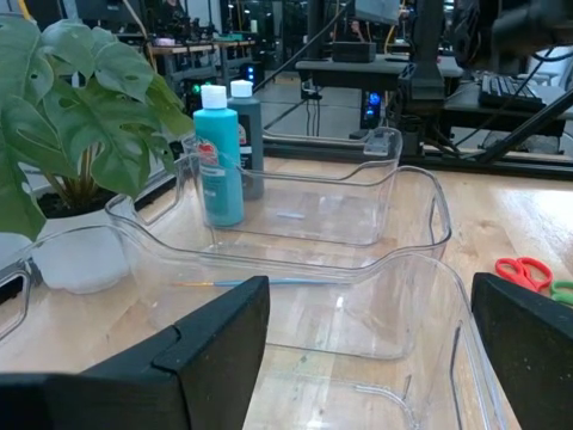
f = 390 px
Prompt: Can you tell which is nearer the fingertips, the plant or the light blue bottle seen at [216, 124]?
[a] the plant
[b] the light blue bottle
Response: [a]

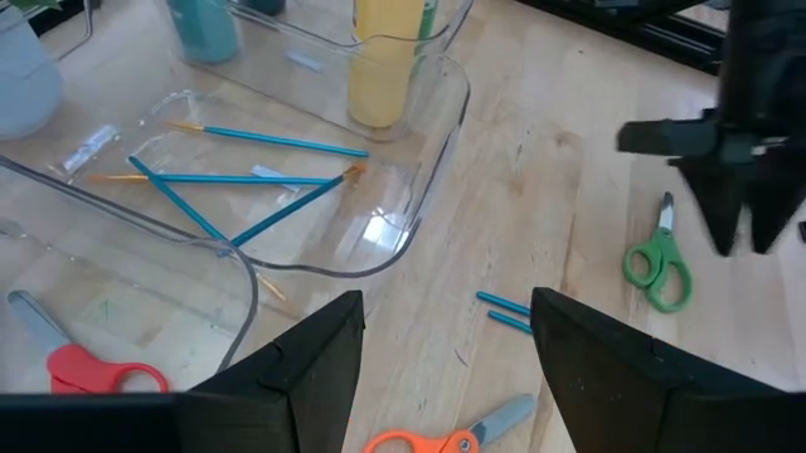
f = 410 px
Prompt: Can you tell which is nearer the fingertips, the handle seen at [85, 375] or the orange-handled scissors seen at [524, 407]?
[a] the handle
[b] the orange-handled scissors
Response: [b]

